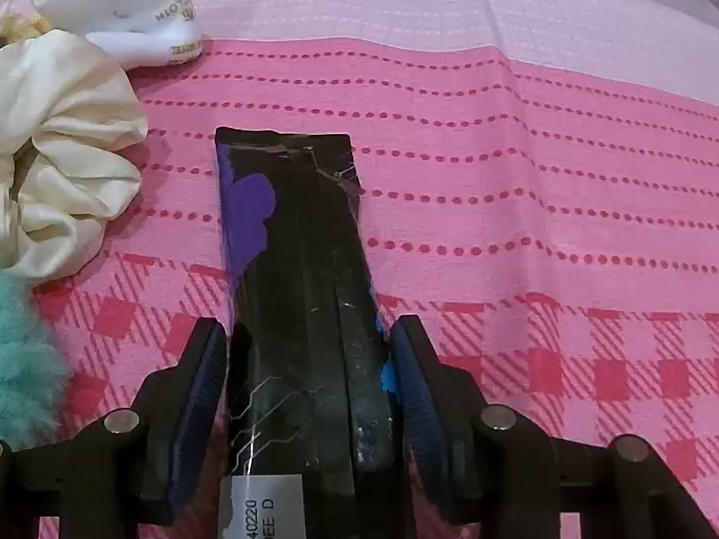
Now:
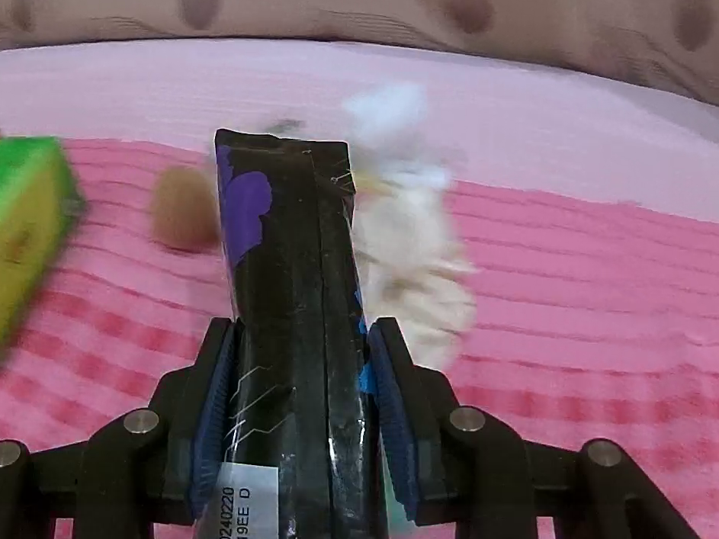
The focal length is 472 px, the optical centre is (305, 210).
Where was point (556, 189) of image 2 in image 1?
[363, 39]
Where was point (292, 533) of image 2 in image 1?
on the gripper
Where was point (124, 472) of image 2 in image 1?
on the gripper
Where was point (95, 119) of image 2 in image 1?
out of view
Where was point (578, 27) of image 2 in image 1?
out of view
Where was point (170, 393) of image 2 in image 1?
on the gripper
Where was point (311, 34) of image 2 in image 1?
out of view
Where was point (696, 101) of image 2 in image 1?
out of view
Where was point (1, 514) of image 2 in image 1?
on the gripper
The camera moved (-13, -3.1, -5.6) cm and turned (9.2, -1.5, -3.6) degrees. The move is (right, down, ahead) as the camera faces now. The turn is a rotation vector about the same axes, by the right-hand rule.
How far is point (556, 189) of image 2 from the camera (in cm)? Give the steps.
In image 1: (363, 39)
Lens distortion: too large to triangulate
Depth ≈ 28.2 cm
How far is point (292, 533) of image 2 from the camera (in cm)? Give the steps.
In image 1: it moves with the camera, so can't triangulate
Depth ≈ 7.1 cm
